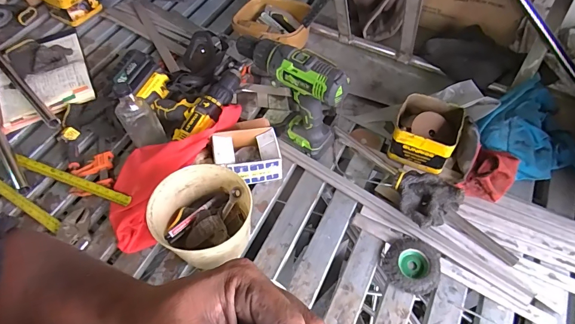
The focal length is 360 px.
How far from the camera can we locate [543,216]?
0.675 m

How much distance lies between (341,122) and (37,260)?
631 millimetres

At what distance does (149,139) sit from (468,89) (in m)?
0.686

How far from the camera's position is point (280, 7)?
931mm

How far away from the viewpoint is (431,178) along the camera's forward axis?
665 millimetres

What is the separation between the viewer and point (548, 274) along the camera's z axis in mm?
618

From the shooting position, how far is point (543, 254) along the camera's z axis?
0.638 metres

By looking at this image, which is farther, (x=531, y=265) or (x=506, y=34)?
(x=506, y=34)

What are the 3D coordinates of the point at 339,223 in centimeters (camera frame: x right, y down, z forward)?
(10.0, 11.8, 68.8)

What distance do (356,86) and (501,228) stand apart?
42.1 centimetres

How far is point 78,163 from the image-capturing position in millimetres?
760

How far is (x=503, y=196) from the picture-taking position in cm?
70.0

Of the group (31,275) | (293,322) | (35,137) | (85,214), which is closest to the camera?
(293,322)

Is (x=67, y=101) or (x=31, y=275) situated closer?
(x=31, y=275)

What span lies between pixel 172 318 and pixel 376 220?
53.3 cm

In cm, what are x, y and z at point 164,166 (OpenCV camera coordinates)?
(-23.4, 0.8, 68.3)

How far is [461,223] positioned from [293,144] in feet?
1.163

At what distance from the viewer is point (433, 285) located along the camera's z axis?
0.609m

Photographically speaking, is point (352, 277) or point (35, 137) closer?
point (352, 277)

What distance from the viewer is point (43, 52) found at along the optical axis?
91.9 cm

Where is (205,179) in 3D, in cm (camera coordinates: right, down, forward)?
(-14.8, 3.2, 65.6)

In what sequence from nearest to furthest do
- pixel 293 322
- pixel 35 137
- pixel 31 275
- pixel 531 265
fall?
pixel 293 322 < pixel 31 275 < pixel 531 265 < pixel 35 137

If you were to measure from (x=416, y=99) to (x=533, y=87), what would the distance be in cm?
25.9
